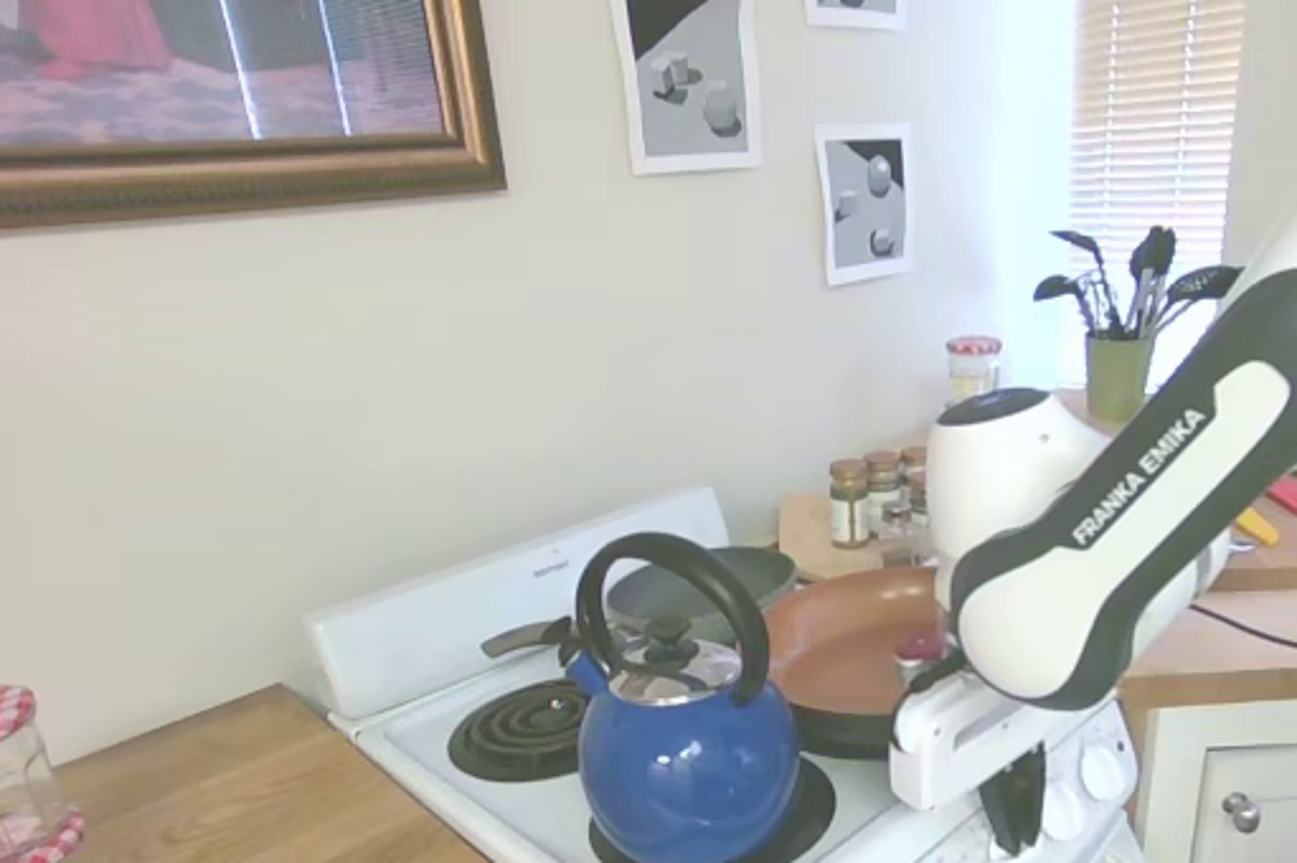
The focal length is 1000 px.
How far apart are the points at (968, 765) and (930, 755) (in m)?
0.041
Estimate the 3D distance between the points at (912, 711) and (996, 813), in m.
0.153
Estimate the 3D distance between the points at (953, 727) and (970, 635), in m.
0.144
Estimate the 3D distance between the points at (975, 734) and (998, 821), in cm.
11.5
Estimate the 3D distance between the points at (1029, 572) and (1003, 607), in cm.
2.3
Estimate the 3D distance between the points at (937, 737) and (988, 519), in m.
0.145
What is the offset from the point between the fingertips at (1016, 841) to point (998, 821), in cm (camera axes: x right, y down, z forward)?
-1.7, -1.9, -1.6
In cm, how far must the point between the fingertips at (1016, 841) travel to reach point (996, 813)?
3.8
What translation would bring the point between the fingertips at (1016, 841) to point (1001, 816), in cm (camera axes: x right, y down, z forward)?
-1.7, -2.5, -2.4
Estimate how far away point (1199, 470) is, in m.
0.415
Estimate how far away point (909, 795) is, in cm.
65.2
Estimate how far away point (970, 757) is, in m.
0.658
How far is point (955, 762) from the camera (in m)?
0.650
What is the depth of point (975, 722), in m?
0.655
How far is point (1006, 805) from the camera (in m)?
0.712
